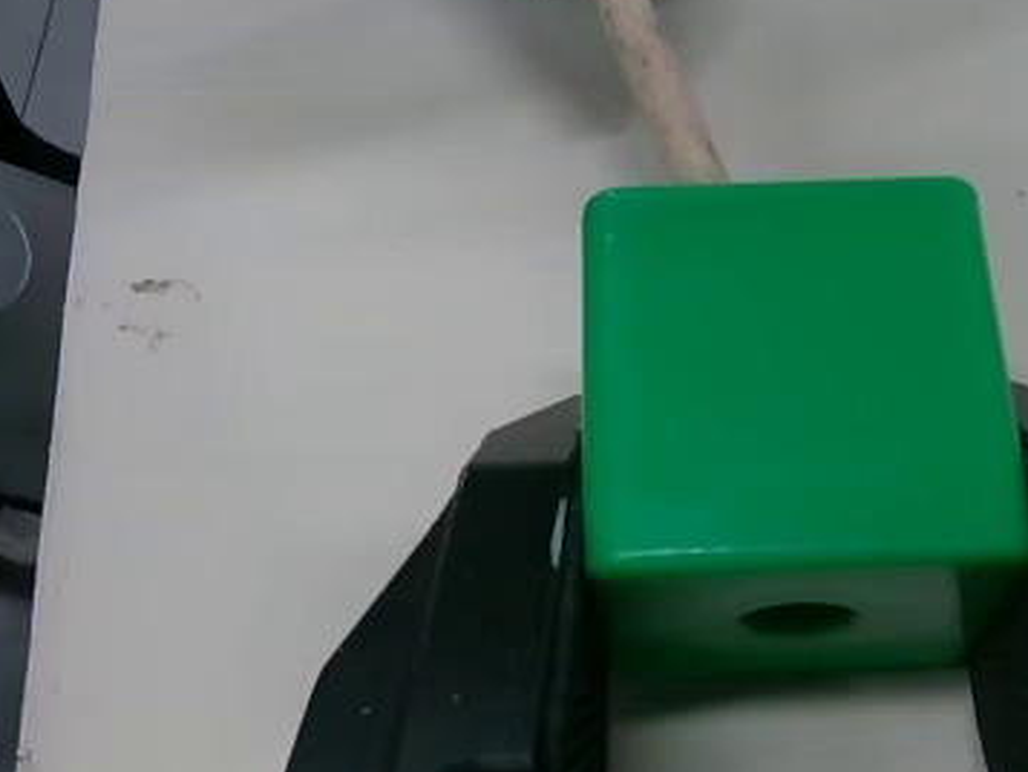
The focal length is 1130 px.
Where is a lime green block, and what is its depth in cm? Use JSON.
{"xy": [801, 465], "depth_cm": 7.1}
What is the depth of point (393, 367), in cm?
10.8
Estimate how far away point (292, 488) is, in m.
0.102
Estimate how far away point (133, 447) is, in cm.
10.6
